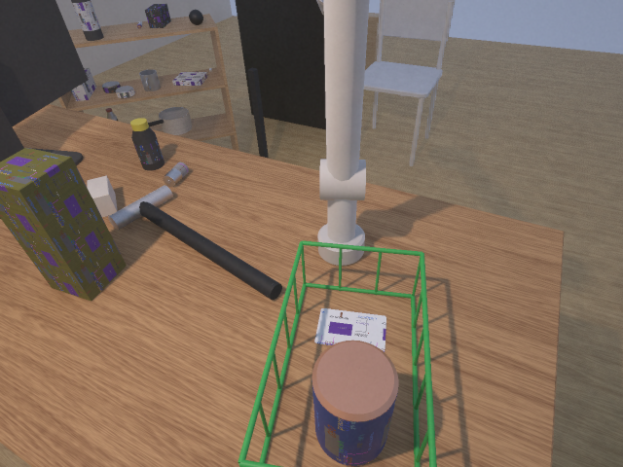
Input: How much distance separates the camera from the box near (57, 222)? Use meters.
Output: 0.472
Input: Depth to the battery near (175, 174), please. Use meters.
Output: 0.741
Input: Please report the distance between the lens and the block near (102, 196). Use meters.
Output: 0.663
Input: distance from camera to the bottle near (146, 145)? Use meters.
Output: 0.759
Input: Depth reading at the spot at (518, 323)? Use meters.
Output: 0.496
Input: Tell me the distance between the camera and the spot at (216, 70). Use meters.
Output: 2.206
